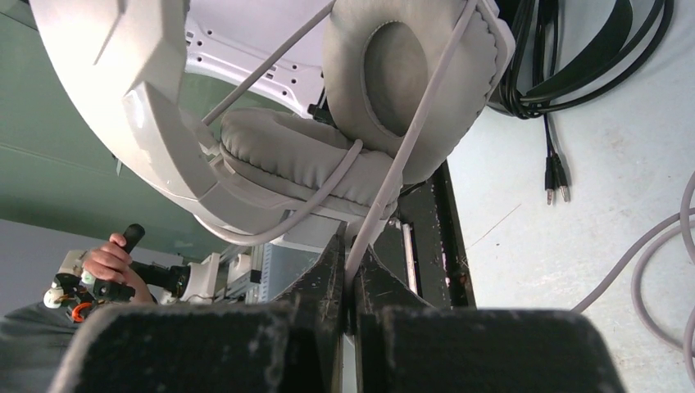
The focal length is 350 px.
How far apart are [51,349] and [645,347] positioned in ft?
3.736

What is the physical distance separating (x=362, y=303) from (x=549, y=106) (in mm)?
343

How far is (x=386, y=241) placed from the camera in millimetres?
493

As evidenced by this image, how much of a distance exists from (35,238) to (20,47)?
970 millimetres

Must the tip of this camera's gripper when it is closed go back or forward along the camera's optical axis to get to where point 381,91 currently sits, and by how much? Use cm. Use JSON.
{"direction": "forward", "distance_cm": 3.7}

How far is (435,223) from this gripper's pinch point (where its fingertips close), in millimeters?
301

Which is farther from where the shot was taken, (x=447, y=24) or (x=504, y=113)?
(x=504, y=113)

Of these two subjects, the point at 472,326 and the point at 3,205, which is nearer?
the point at 472,326

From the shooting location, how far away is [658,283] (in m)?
0.247

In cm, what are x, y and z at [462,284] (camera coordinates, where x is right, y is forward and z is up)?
(12.3, 38.6, -9.6)

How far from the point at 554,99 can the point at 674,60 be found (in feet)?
0.290

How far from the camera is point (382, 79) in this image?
7.19 inches

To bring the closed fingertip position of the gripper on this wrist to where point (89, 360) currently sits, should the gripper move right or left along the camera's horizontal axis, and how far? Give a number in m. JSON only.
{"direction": "left", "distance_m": 0.022}

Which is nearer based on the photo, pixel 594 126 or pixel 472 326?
pixel 472 326

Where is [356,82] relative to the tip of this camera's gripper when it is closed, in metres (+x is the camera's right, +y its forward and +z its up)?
(0.004, 0.036, 0.078)

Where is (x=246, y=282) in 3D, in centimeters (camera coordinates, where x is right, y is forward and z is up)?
(-24.1, 81.3, -19.8)

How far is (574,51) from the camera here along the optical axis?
1.153 ft

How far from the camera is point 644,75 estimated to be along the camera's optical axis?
29.3 centimetres

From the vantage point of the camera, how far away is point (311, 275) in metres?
0.096

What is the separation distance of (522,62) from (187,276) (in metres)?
0.956

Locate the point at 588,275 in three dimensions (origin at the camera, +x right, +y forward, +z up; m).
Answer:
(0.193, 0.284, -0.064)

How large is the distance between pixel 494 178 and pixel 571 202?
0.286 feet

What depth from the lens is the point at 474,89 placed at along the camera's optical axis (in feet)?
0.509

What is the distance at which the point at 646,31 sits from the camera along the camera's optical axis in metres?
0.292

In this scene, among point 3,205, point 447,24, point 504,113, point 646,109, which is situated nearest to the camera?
point 447,24

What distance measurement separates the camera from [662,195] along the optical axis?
26.0cm

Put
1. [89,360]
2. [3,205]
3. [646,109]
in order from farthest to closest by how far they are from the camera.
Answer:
[3,205] → [646,109] → [89,360]
